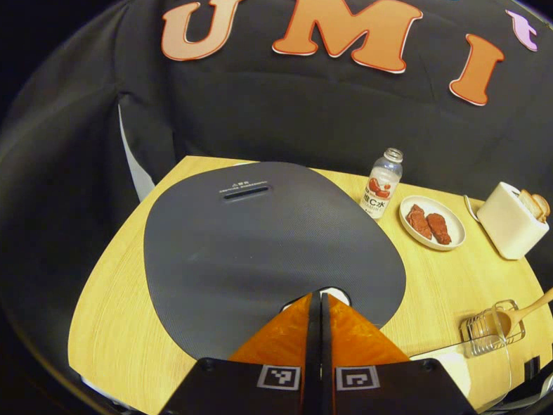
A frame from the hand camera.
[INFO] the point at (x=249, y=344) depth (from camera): 8.7 centimeters.
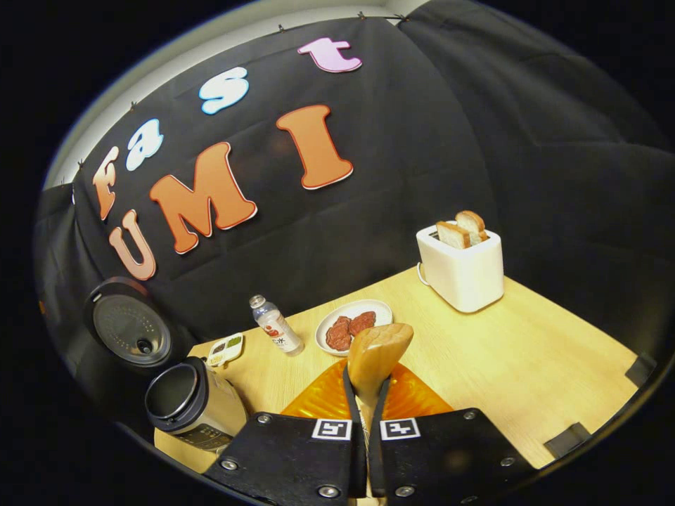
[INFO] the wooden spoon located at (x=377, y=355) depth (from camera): 9.8 centimeters.
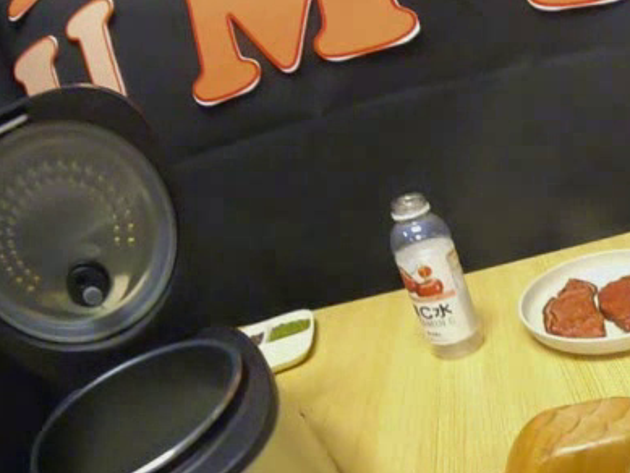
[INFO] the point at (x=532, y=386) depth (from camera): 43.2 centimeters.
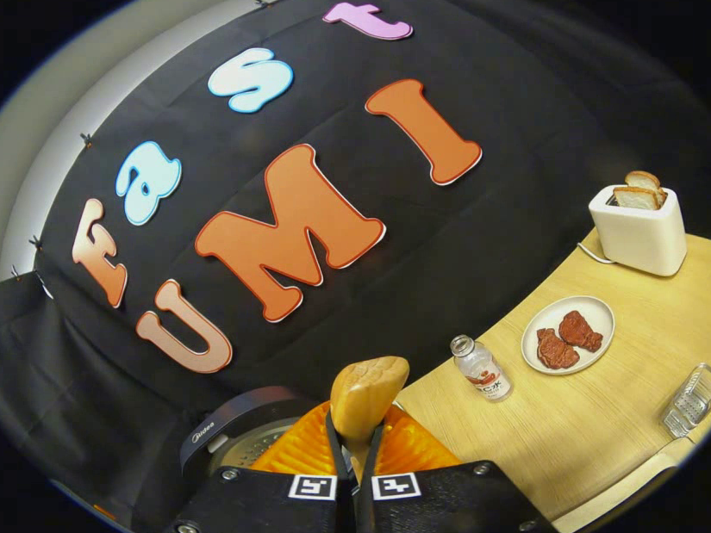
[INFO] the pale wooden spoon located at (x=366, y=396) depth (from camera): 9.9 centimeters.
